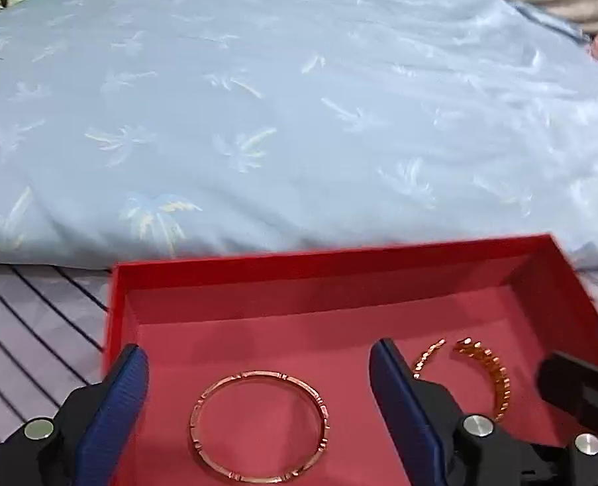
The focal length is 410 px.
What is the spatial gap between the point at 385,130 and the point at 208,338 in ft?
0.62

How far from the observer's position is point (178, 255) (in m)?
0.19

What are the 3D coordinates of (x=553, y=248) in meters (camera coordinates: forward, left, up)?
(0.207, -0.151, -0.004)

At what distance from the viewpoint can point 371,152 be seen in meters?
0.26

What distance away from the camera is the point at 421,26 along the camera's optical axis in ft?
1.64

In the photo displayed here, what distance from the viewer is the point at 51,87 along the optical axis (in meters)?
0.27

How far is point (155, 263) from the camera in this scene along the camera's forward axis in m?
0.16

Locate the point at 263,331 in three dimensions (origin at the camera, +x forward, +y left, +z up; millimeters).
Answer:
(199, 17, -44)

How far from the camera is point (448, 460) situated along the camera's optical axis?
69 mm

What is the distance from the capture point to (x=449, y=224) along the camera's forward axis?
0.23 m

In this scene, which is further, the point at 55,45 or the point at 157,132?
the point at 55,45

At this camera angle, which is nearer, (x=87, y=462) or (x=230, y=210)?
(x=87, y=462)

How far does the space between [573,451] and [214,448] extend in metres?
0.14

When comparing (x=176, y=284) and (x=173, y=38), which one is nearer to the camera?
(x=176, y=284)

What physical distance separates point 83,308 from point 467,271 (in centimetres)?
20.9

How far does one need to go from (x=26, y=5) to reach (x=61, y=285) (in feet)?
1.77

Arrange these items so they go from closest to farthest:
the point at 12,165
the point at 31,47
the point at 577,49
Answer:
the point at 12,165 → the point at 31,47 → the point at 577,49

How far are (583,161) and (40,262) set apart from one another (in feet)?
1.46

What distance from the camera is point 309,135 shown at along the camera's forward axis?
26.3cm

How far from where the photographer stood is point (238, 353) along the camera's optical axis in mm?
190

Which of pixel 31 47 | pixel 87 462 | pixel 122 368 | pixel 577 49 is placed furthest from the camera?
pixel 577 49

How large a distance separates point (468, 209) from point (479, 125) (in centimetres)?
11.7

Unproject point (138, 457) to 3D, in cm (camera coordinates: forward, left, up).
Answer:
(14.8, 6.7, -9.3)
